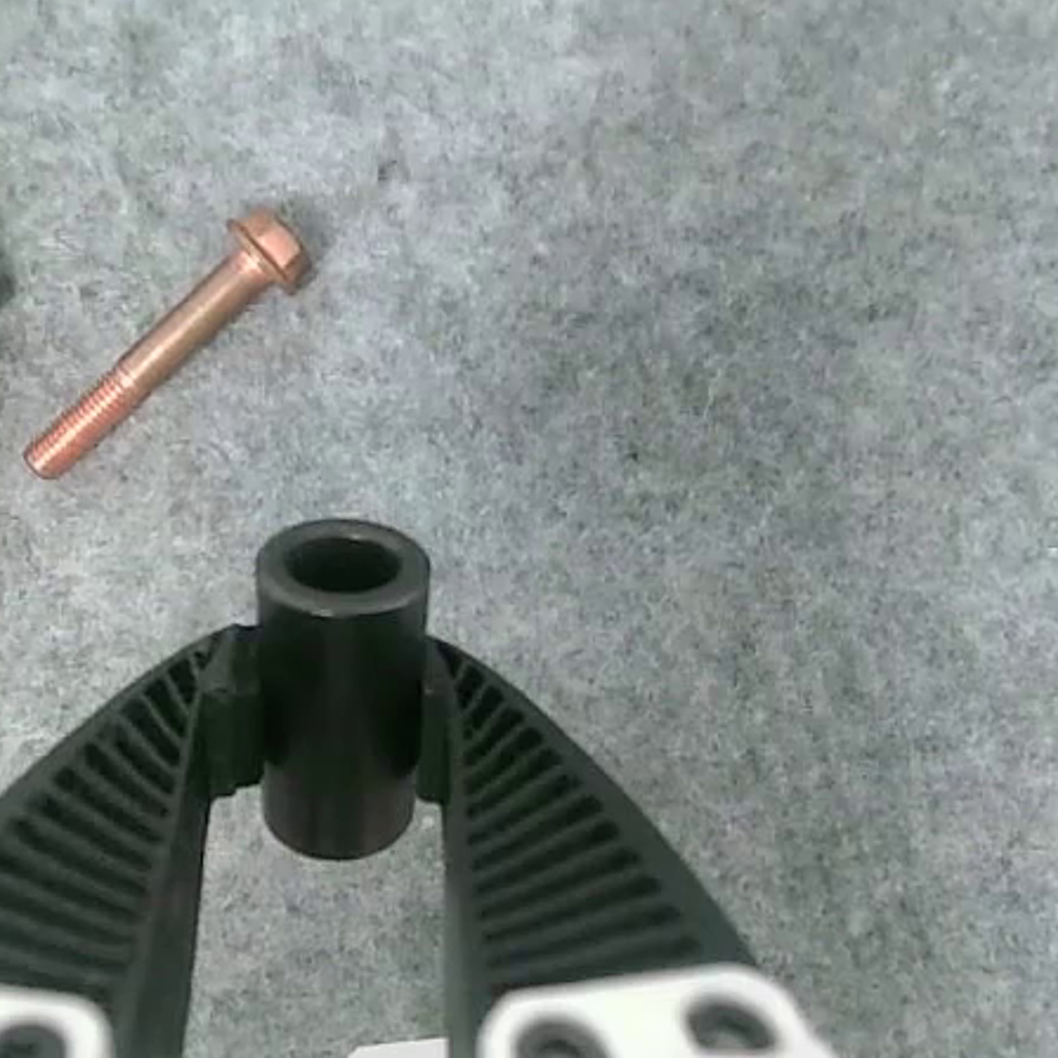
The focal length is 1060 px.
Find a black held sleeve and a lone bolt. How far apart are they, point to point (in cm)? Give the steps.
Black held sleeve: pixel (343, 643), depth ≈ 11.6 cm
Lone bolt: pixel (164, 348), depth ≈ 22.5 cm
Gap in the image plane ≈ 6.4 cm
Depth gap = 22.5 - 11.6 = 10.9 cm
Straight-line distance = sqrt(gap in the image plane^2 + depth gap^2) = sqrt(6.4^2 + 10.9^2) = 12.6 cm
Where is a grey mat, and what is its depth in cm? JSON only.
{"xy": [754, 279], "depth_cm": 22.6}
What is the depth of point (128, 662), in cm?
23.1
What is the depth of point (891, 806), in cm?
21.5
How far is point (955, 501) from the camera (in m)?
0.22
